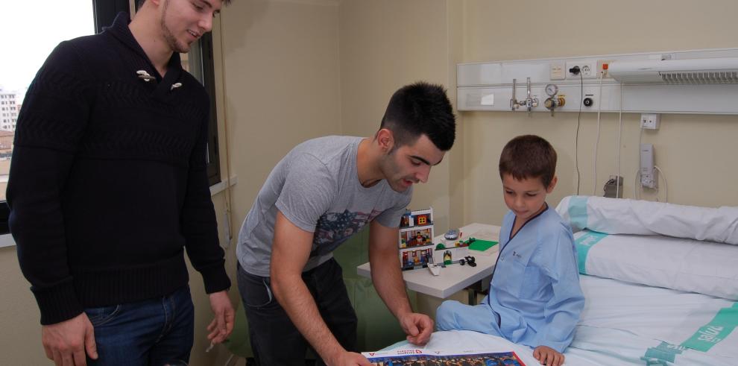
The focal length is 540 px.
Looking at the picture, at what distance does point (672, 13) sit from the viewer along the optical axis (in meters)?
2.23

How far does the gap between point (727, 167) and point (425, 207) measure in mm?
1444

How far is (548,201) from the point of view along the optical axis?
8.86 feet

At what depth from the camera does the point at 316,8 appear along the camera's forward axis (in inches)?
126

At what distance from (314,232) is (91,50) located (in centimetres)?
76

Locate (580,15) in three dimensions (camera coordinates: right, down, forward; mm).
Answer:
(965, -765, 2486)

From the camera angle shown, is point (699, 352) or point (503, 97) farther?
point (503, 97)

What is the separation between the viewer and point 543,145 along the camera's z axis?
166 centimetres

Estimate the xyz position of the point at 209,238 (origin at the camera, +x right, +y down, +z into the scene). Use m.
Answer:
(-0.41, 0.14, 1.41)

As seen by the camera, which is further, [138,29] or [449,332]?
[449,332]

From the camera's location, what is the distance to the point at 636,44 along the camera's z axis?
2.34m

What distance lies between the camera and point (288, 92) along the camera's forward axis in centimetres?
306

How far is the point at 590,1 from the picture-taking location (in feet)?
8.03

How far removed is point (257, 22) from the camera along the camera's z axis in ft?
9.27

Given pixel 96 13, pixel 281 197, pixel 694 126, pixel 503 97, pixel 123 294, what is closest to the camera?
pixel 123 294

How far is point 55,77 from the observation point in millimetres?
979

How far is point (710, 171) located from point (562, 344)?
4.15ft

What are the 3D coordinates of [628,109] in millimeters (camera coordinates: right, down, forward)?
(1106, -311, 2320)

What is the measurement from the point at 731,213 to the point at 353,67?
2.12 meters

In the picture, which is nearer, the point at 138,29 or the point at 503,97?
the point at 138,29

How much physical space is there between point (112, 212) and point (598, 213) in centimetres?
174

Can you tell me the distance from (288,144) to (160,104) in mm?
1911

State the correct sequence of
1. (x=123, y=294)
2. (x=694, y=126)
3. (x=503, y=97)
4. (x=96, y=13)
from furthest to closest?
1. (x=503, y=97)
2. (x=694, y=126)
3. (x=96, y=13)
4. (x=123, y=294)
